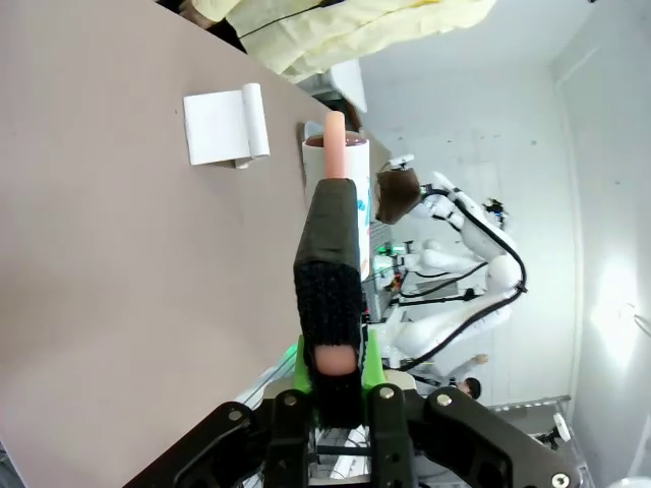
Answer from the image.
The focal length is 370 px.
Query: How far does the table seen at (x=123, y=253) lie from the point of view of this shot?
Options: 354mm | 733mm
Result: 354mm
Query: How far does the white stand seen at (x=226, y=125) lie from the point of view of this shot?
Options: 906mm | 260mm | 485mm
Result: 485mm
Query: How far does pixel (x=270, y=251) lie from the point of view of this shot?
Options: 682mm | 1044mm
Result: 682mm
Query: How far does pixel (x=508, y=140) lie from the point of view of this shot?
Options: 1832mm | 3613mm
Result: 3613mm
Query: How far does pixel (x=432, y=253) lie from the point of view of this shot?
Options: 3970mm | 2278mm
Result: 2278mm
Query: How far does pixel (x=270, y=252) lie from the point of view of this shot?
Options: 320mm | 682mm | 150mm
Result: 682mm
